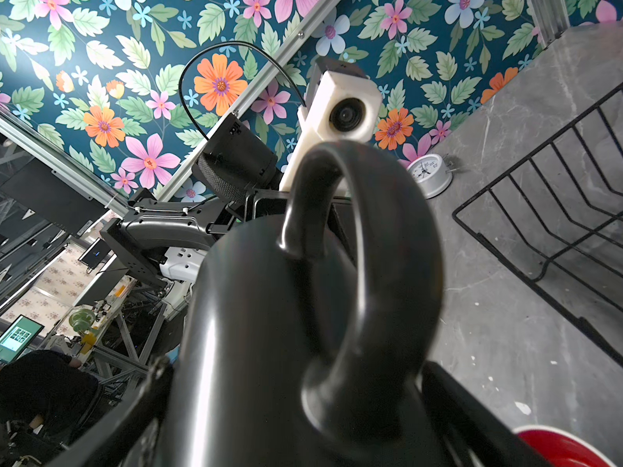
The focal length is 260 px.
**Question:** Based on this wrist cam shot, is the dish rack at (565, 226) left of where the TCP is now?
**Answer:** No.

**Question:** What's the distance from my viewpoint to the dish rack?
**Answer:** Seen from the camera, the dish rack lies at a depth of 34.5 centimeters.

